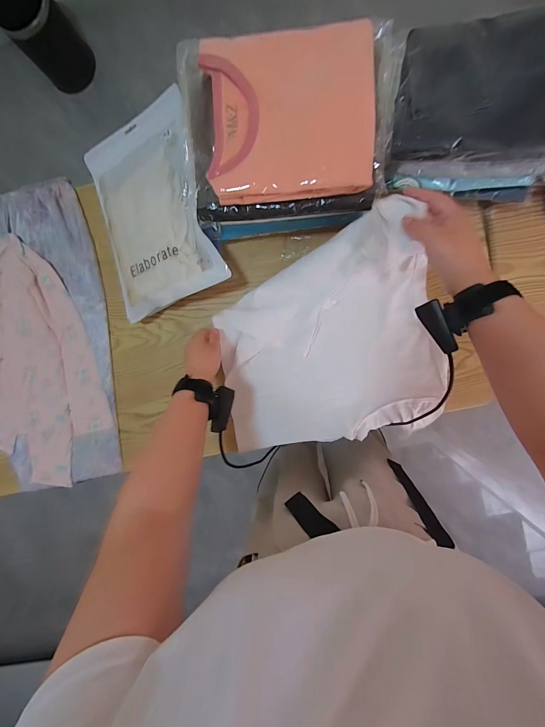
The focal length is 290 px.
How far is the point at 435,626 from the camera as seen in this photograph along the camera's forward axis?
0.17 meters

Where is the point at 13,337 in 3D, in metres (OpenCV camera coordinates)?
(-0.547, -0.056, 0.621)

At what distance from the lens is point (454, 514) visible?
1.35m

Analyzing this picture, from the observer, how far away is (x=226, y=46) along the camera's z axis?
0.40 m

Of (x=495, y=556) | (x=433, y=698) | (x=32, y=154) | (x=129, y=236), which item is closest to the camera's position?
(x=433, y=698)

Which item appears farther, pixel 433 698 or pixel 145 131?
pixel 145 131

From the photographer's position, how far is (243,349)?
0.58 meters

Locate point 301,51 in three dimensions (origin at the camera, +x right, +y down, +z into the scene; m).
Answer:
(0.038, -0.421, 0.396)

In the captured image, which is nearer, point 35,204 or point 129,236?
point 129,236

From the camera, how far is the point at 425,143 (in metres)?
0.41

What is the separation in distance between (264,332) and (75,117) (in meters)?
1.75

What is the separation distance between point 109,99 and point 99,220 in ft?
4.76

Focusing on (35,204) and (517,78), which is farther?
(35,204)

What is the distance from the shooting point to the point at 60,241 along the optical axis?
2.010 feet

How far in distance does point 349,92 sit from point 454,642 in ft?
1.87

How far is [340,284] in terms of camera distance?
1.728 ft

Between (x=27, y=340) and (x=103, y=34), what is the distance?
5.608 ft

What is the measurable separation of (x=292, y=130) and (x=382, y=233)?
19.3cm

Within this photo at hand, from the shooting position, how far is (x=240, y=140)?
0.42 meters

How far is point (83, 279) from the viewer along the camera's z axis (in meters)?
0.61

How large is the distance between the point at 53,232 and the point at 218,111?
17.36 inches

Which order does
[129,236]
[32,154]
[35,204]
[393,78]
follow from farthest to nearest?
[32,154]
[35,204]
[129,236]
[393,78]

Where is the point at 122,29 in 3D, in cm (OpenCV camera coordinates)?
(-72.6, -161.7, 142.1)
